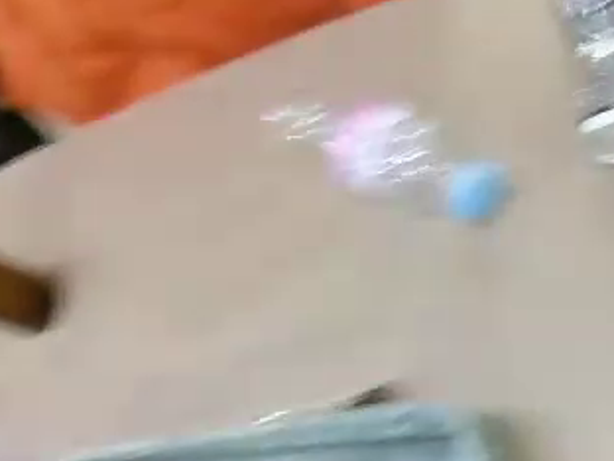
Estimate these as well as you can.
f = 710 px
Looking at the spot at pixel (x=140, y=166) and the spot at pixel (x=280, y=264), the one further back is the spot at pixel (x=140, y=166).
Looking at the spot at pixel (x=150, y=180) and the spot at pixel (x=400, y=296), the one further back is the spot at pixel (x=150, y=180).
Of the spot at pixel (x=367, y=146) and the spot at pixel (x=126, y=99), the more remote from the camera is the spot at pixel (x=126, y=99).
Along the camera's viewing axis, the spot at pixel (x=613, y=115) is 35.5 cm out.
